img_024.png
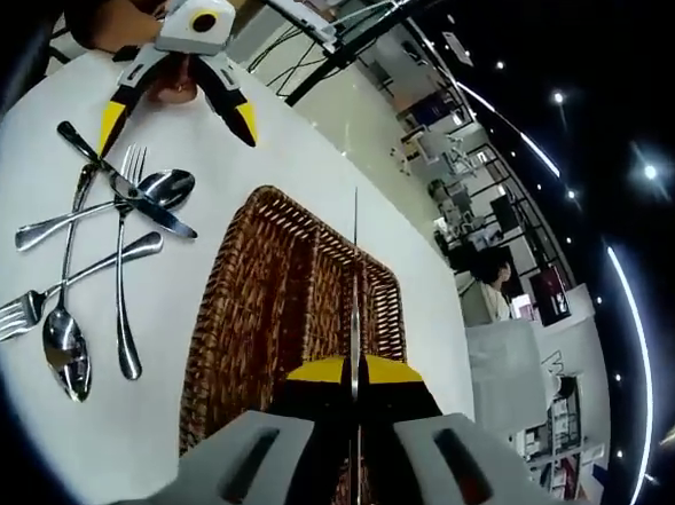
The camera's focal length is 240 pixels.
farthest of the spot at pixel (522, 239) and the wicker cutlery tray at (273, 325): The spot at pixel (522, 239).
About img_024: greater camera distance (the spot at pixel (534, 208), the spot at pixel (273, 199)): The spot at pixel (534, 208).
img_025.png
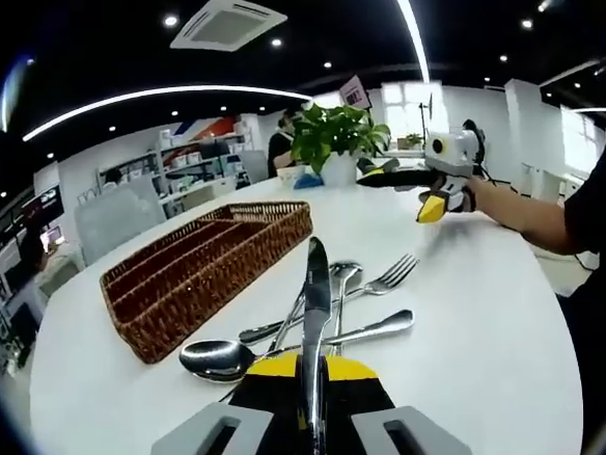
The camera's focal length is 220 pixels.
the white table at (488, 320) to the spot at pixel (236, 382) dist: 224 mm.
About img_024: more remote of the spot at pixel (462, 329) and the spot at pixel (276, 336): The spot at pixel (462, 329).
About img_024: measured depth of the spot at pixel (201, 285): 195 mm.
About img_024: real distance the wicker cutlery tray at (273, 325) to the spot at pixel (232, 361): 59 mm.
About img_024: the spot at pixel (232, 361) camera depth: 180 mm.
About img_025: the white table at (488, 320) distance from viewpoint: 130 mm.
